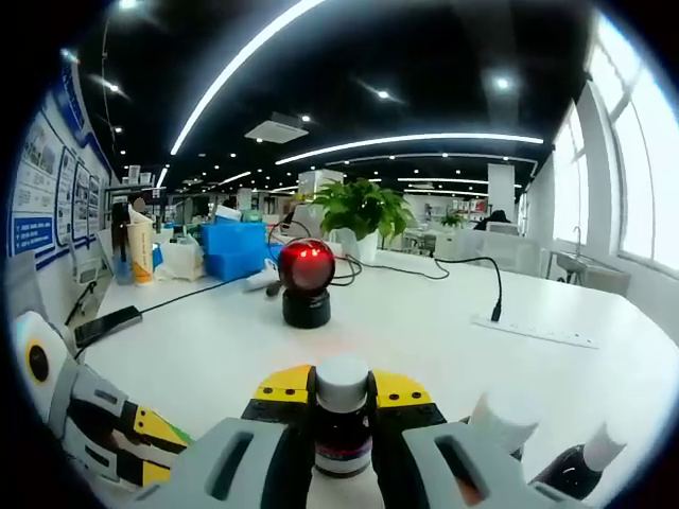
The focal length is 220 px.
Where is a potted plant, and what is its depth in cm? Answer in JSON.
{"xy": [362, 209], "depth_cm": 74.0}
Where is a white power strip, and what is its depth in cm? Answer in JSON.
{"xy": [486, 323], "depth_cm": 35.2}
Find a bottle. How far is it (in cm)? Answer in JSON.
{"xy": [343, 437], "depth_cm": 8.6}
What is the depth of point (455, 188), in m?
4.770
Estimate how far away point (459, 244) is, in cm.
103.7
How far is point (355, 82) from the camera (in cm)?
230.5
